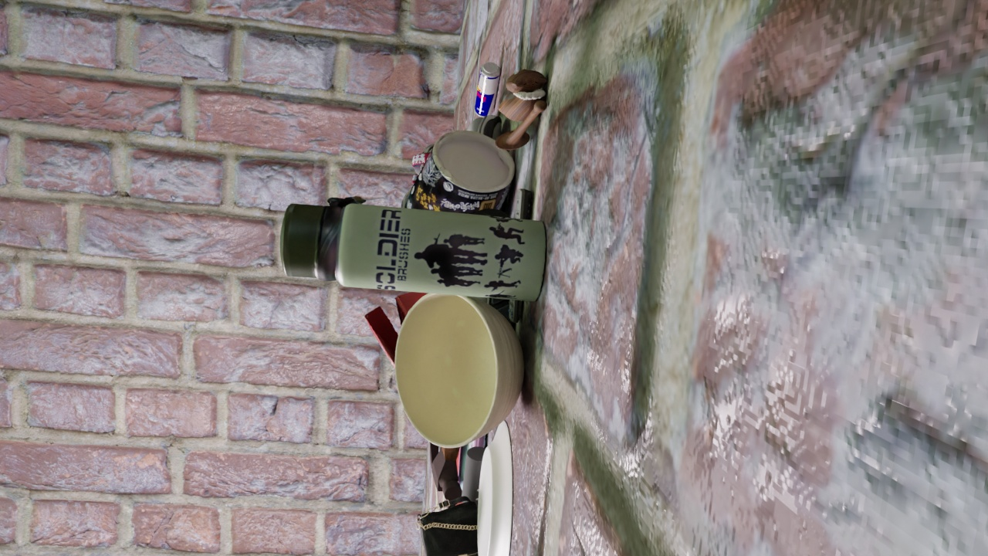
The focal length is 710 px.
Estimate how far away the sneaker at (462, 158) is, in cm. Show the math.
Edge pixels: (412, 162), (512, 162)
Physical span parallel to the image plane ≈ 14.9 cm
Span in the image = 512 - 412 = 100 px
Depth = focal length · physical span / span in the image = 710 · 14.9 / 100 = 105.8 cm
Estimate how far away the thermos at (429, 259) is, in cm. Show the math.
Edge pixels: (280, 237), (547, 259)
Physical span parallel to the image plane ≈ 24.2 cm
Span in the image = √((547 - 280)² + (259 - 237)²) = 268 px
Depth = focal length · physical span / span in the image = 710 · 24.2 / 268 = 64.1 cm
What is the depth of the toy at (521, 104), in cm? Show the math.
Edge pixels: (533, 70), (511, 150)
Physical span parallel to the image plane ≈ 8.3 cm
Span in the image = √((533 - 511)² + (150 - 70)²) = 83 px
Depth = focal length · physical span / span in the image = 710 · 8.3 / 83 = 71.0 cm
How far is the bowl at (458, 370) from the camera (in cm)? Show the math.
Edge pixels: (452, 294), (452, 448)
Physical span parallel to the image plane ≈ 15.3 cm
Span in the image = 448 - 294 = 154 px
Depth = focal length · physical span / span in the image = 710 · 15.3 / 154 = 70.5 cm
